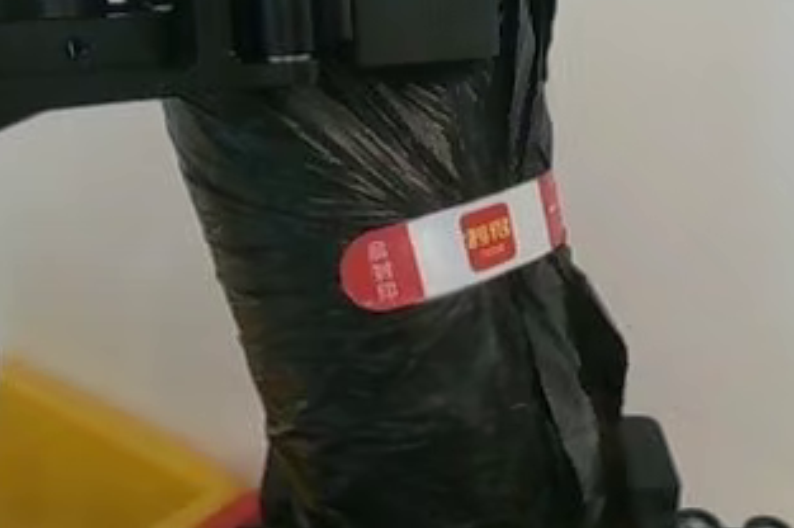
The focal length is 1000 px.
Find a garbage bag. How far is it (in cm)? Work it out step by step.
Position in the image: (437, 432)
Endpoints: (205, 223), (546, 117)
Size in the image = √((546 − 205)² + (223 − 117)²) = 357 px
Real size ≈ 4.8 cm
Distance from the camera = focal length × real size ÷ size in the image = 1000 × 4.8 ÷ 357 = 13.4 cm
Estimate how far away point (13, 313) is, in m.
0.479
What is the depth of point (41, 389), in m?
0.455
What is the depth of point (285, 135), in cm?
11.4
